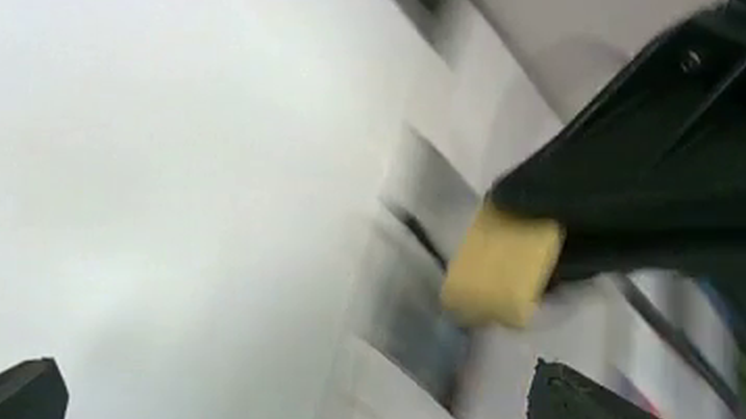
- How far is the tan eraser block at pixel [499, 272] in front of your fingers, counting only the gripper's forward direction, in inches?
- 2.2 in
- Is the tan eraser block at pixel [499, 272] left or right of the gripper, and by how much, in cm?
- 5.3 cm to the right
